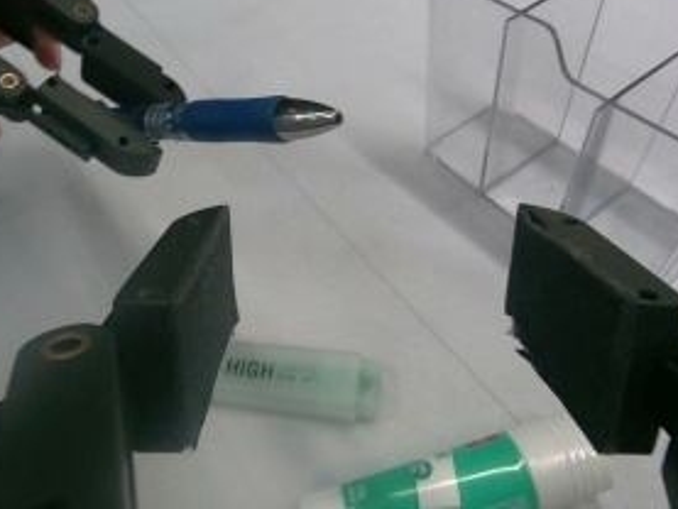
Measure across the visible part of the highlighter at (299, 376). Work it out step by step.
Actual size ~ 2.4 cm
Opposite edges: (294, 414), (304, 348)
Size in the image = sqrt((304 - 294)**2 + (414 - 348)**2) = 67 px
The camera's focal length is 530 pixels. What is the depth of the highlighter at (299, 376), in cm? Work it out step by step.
Distance from the camera = focal length * actual size / size in the image = 530 * 2.4 / 67 = 19.0 cm
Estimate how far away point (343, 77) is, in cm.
33.1
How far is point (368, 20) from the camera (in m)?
0.368
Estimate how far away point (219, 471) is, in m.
0.193
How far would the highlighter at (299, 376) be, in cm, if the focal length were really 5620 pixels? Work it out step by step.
Distance from the camera = focal length * actual size / size in the image = 5620 * 2.4 / 67 = 201.3 cm
